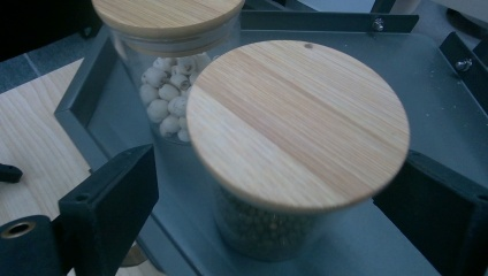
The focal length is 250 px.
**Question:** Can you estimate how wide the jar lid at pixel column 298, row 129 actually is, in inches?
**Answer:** Somewhere near 2.4in.

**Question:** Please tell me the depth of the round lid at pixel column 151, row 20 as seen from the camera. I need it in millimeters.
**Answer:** Depth: 94mm.

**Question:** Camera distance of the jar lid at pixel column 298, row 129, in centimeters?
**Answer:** I'd say 7.0cm.

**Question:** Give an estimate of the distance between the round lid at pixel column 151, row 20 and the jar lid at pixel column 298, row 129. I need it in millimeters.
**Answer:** Straight line: 70mm.

